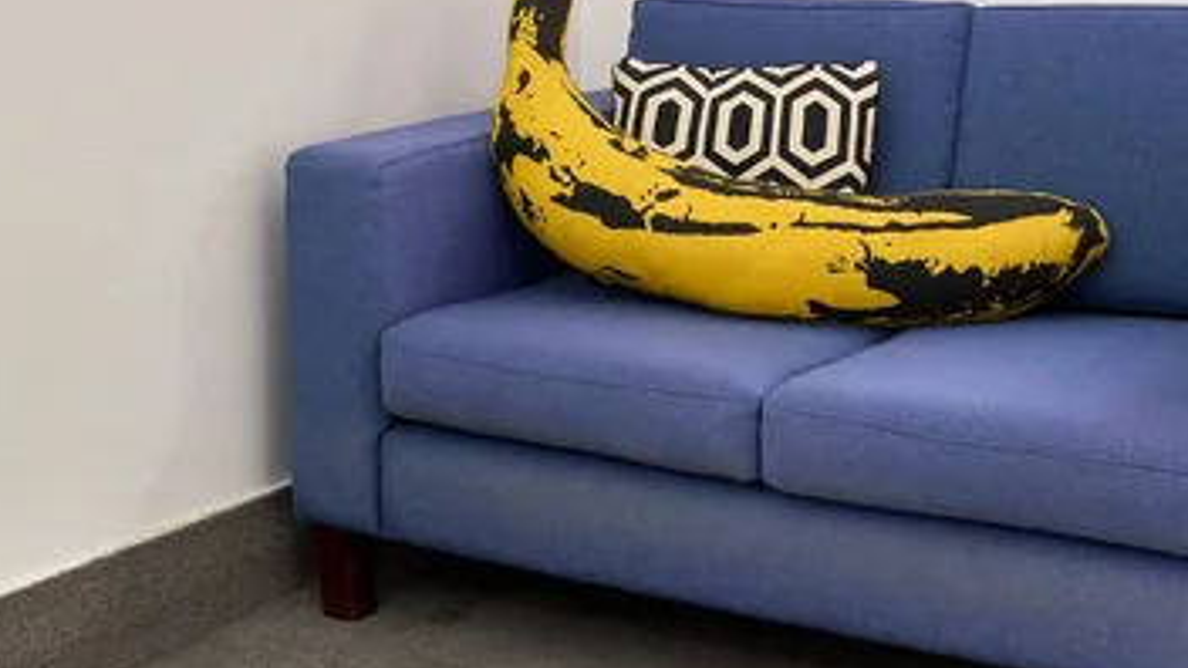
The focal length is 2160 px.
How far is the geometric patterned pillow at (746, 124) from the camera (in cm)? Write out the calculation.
Opposite edges: (610, 114), (878, 117)
True size ≈ 39.3 cm
Size in the image = √((878 - 610)² + (117 - 114)²) = 268 px
Distance from the camera = focal length · true size / size in the image = 2160 · 39.3 / 268 = 316.7 cm
